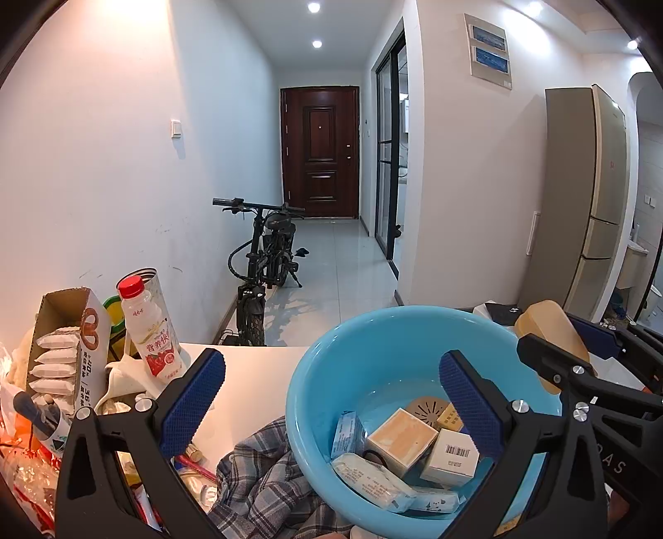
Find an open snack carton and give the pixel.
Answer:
(71, 344)

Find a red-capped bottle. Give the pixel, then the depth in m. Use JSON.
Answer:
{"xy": [149, 328], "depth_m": 0.286}

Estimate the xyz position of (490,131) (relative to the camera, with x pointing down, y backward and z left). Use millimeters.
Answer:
(-858, -1092, -945)

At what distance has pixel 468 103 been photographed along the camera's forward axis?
1.027 metres

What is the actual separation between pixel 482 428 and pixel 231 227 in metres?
1.922

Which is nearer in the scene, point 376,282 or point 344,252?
point 376,282

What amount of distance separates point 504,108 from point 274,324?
2053 mm

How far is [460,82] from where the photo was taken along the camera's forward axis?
3.193 ft

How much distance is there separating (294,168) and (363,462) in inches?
152.62

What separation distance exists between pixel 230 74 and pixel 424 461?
221.2cm

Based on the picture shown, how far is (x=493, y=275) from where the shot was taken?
1525 mm

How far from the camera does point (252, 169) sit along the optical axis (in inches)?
86.10

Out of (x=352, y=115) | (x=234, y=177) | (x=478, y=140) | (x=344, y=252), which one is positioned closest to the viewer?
(x=478, y=140)

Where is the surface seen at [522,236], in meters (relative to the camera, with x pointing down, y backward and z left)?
(-0.286, -1.384, -1.337)

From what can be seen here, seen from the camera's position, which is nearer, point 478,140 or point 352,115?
point 478,140

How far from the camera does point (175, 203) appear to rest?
1.010 m

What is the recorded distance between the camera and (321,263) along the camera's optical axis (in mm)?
2551

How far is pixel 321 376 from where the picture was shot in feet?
0.858

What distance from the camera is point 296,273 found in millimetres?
2334
